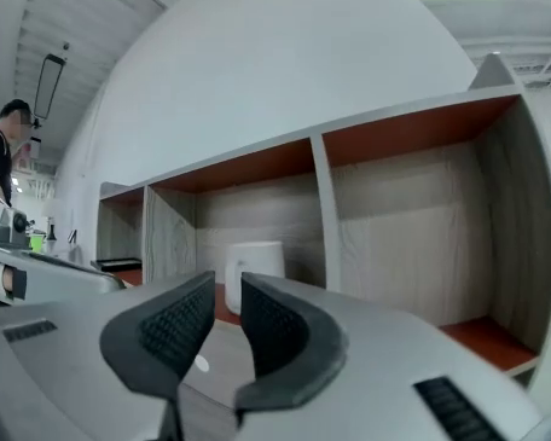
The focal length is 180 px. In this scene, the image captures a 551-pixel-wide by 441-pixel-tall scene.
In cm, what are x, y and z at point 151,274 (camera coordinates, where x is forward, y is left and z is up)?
(29.2, 22.4, -11.2)

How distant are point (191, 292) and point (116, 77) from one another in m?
1.846

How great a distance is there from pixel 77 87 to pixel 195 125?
2.475m

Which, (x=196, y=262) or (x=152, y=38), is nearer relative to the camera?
(x=196, y=262)

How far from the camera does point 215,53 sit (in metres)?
0.402

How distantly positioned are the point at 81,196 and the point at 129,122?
849mm

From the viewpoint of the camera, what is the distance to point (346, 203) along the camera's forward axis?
288 mm

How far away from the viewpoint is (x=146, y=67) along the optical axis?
59.9 cm

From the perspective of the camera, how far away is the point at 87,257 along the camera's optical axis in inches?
29.23

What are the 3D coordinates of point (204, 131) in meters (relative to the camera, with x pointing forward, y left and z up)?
(0.403, 0.176, 0.227)

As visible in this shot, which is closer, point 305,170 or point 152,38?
point 305,170

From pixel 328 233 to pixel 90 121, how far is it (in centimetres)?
225.1

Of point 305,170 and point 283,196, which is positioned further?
point 283,196

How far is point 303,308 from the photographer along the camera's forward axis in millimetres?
77

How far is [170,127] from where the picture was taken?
462 millimetres

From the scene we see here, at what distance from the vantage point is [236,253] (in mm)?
229

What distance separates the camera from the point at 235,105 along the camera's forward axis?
1.212ft
